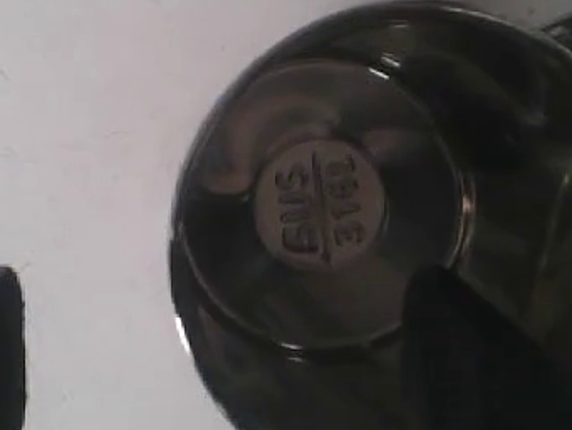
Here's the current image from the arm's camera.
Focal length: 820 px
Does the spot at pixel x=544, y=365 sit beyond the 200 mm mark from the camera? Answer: no
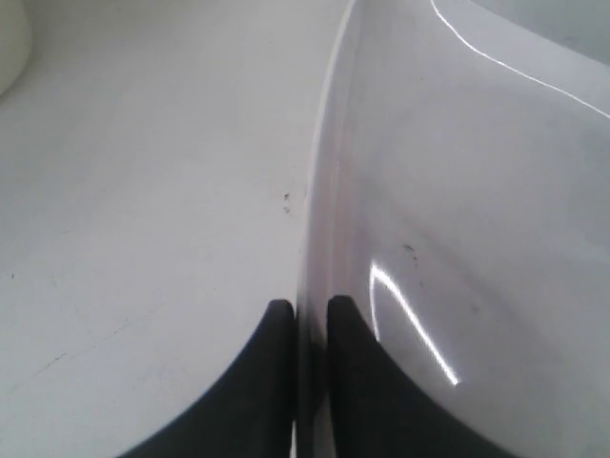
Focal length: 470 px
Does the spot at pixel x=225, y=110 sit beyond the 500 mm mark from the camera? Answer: no
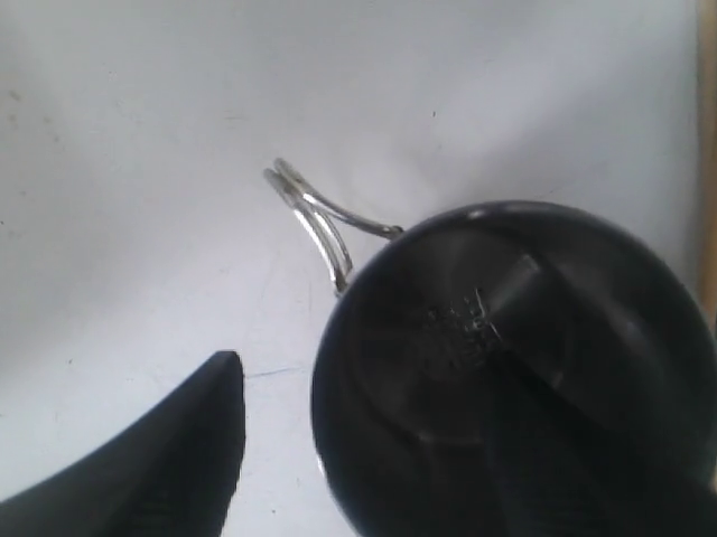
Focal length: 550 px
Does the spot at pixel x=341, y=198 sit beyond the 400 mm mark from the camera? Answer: no
